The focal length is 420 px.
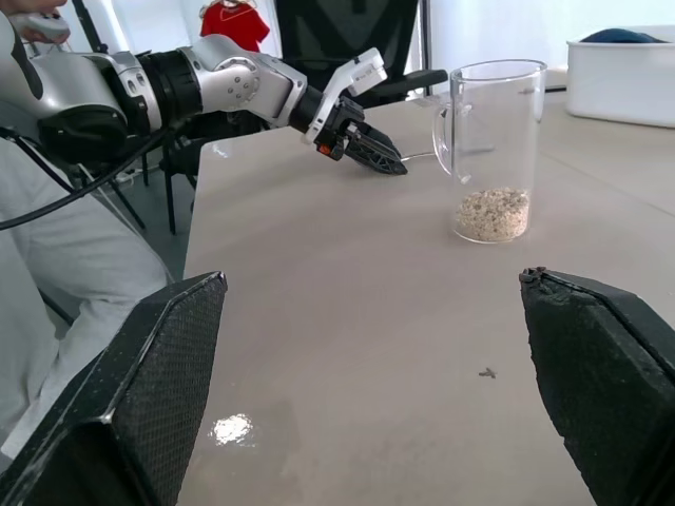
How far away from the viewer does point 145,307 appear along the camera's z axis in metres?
0.075

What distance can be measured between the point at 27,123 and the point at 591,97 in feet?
1.821

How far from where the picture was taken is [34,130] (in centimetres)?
30.3

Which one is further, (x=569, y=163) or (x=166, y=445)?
(x=569, y=163)

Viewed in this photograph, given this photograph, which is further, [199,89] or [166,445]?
[199,89]

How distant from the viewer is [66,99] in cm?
30.0

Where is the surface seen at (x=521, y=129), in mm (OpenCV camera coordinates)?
(127, -83, 277)

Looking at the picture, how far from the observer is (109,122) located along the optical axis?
0.318 meters

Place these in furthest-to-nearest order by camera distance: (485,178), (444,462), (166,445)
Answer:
(485,178) → (444,462) → (166,445)

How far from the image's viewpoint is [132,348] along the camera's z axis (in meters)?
0.063

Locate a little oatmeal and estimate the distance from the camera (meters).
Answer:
(493, 214), 0.307 meters

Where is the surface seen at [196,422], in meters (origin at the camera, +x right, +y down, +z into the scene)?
(-0.026, 0.033, 0.080)

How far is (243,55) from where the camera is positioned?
372 mm

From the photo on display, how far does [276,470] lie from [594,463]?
0.492ft

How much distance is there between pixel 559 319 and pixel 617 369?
0.055 ft

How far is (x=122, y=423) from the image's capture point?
5.6 cm

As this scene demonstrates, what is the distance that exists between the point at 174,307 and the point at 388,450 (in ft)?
0.484

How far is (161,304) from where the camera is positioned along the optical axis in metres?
0.075
